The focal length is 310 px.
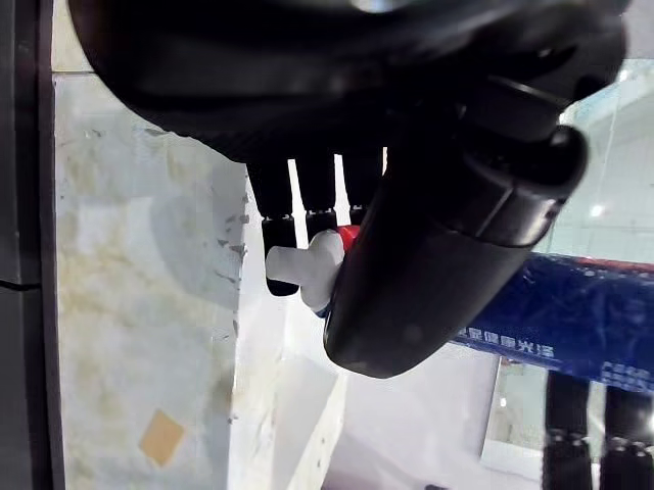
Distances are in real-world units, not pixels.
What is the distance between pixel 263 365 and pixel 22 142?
0.218 metres

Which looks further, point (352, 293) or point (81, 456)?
point (81, 456)

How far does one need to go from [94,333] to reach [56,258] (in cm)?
5.5

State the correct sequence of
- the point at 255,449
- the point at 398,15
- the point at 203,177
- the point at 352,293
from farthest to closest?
the point at 255,449, the point at 203,177, the point at 352,293, the point at 398,15

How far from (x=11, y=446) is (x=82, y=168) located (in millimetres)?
220

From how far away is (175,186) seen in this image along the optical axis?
17.7 centimetres

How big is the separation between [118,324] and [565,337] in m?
0.230

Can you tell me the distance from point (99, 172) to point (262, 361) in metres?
0.158

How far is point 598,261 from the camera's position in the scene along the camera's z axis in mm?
92

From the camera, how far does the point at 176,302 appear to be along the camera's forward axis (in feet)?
0.601

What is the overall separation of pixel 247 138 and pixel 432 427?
0.760 m

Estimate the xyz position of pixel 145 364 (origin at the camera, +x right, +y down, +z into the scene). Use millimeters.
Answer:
(-121, 67, 191)

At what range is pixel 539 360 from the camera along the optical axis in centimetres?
9.4

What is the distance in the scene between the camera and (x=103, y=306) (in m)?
0.195

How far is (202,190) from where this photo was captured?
0.570ft

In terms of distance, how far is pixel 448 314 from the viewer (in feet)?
0.211

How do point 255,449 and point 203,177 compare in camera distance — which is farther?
point 255,449

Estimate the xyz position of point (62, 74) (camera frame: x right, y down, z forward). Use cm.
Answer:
(-17.0, -11.2, 18.6)

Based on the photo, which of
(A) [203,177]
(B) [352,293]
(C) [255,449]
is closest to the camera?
(B) [352,293]

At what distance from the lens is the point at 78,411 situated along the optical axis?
20.7 cm

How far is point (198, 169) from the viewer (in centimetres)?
17.3

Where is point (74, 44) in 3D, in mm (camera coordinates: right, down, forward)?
(-160, -127, 182)

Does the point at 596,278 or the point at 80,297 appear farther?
the point at 80,297
